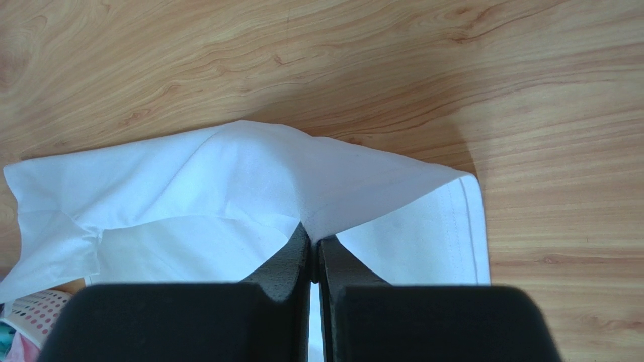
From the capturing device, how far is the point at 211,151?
257 mm

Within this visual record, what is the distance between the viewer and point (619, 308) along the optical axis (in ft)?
0.73

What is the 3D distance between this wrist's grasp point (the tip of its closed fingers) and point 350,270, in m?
0.07

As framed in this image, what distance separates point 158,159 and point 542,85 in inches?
12.09

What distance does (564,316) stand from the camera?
0.24 m

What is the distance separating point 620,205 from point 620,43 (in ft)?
0.31

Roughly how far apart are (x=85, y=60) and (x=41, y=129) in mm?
148

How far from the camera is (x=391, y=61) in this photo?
21.1 cm

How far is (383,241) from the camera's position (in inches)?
10.09

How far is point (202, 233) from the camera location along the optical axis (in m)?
0.31

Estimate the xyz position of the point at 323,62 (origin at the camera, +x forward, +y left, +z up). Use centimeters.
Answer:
(22.8, -0.4, 8.3)

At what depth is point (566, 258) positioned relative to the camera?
0.22m

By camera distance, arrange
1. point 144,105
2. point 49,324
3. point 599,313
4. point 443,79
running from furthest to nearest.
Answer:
point 49,324 > point 144,105 > point 599,313 > point 443,79

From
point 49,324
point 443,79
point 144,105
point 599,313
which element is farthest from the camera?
point 49,324

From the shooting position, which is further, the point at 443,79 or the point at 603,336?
the point at 603,336

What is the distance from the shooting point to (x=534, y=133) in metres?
0.20

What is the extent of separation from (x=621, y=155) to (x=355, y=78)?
16.3 cm

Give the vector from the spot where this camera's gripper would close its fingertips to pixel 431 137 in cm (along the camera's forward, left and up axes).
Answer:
(7.2, -7.8, 4.6)

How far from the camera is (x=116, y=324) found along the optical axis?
31 millimetres

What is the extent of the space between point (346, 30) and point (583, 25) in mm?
129

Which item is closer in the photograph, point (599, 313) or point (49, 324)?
point (599, 313)

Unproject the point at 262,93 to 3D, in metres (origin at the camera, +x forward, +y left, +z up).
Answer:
(0.257, 0.044, 0.068)

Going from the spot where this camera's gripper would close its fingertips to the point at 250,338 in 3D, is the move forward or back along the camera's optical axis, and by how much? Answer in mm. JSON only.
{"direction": "back", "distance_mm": 117}

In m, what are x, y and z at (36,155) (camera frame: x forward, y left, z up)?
(0.424, 0.372, 0.032)

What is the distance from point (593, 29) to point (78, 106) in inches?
17.47

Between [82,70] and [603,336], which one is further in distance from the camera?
[82,70]

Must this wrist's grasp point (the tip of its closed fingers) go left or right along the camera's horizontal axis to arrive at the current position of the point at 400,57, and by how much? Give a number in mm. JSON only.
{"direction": "right", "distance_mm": 54}
